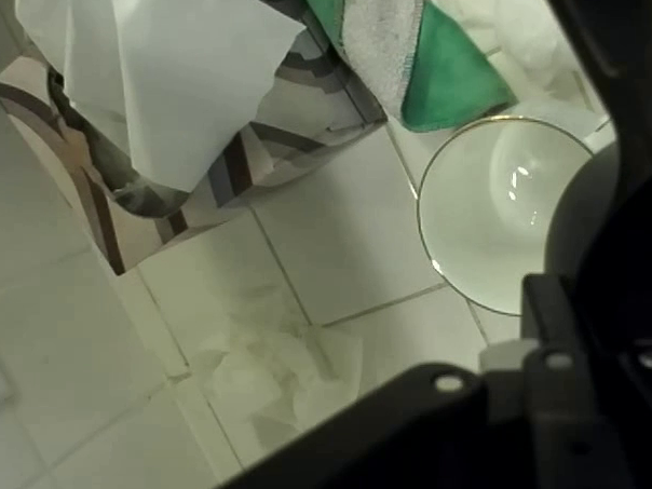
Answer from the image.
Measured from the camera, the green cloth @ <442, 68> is 42.7 cm away.
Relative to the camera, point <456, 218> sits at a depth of 38.2 cm.
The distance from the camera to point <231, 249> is 55.2 cm.
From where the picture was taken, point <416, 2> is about 42.1 cm away.
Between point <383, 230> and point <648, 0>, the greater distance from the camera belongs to point <383, 230>.
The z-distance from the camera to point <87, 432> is 55.5 cm.
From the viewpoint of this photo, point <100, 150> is 39.5 cm away.
